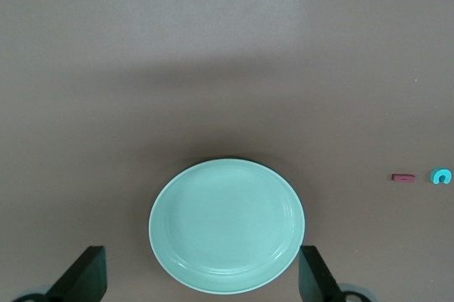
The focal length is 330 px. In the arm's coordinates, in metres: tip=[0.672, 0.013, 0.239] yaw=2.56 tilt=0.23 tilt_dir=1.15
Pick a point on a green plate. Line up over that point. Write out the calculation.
Green plate: at (226, 226)
Going straight down, the gripper lands at: (207, 119)
Error right in the image ≈ 0.019 m
Error up in the image ≈ -0.145 m
Image right, in the arm's axes = (cos(yaw), sin(yaw)) = (cos(2.56), sin(2.56)) = (-0.836, 0.549)
Image up, in the arm's axes = (-sin(yaw), cos(yaw)) = (-0.549, -0.836)
Move = error right · image right + error up · image up = 0.019 · (-0.836, 0.549) + (-0.145) · (-0.549, -0.836) = (0.064, 0.132) m
Target = tip + move = (0.672, 0.013) + (0.064, 0.132) = (0.736, 0.145) m
Distance to move = √(0.064² + 0.132²) = 0.147 m
Lined up before moving (within 0.02 m)? 0.147 ≥ 0.02, so no
